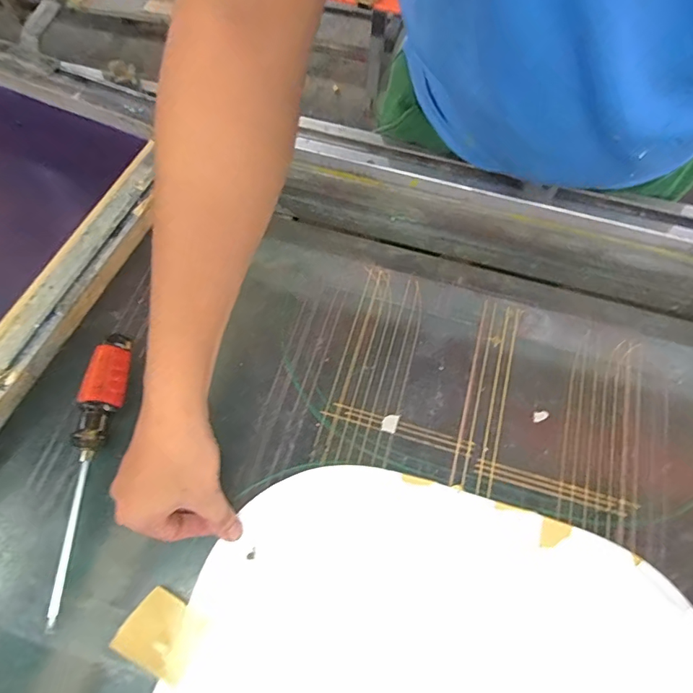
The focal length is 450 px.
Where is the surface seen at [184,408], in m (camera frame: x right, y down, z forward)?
(-0.106, 0.040, 0.296)

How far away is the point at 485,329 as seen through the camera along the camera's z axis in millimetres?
462

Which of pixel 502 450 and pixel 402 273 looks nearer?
pixel 502 450

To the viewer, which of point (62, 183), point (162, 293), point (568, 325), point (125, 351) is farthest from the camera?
point (62, 183)

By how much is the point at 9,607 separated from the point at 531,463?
0.45 meters

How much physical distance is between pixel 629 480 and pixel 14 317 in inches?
22.50

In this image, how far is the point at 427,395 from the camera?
430mm

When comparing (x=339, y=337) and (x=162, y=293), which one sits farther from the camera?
(x=339, y=337)

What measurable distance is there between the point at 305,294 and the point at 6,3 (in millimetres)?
1821

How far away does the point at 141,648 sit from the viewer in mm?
333

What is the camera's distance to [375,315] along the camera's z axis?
1.526 ft

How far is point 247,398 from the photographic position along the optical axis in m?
0.42

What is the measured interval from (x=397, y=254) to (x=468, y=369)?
0.15m

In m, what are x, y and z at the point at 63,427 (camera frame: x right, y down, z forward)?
(-0.254, 0.073, 0.406)

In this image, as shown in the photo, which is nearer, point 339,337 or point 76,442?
point 76,442

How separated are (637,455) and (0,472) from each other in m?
0.57

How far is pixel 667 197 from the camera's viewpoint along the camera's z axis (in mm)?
496

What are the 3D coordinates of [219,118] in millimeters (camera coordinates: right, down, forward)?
(-71, -128, 254)

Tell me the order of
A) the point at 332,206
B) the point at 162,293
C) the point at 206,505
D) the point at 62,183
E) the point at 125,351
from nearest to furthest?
the point at 162,293 < the point at 206,505 < the point at 125,351 < the point at 332,206 < the point at 62,183

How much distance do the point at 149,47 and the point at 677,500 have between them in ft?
5.88

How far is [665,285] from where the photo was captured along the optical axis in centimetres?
48.6

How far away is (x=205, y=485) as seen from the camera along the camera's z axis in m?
0.33

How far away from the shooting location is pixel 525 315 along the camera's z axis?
1.536ft
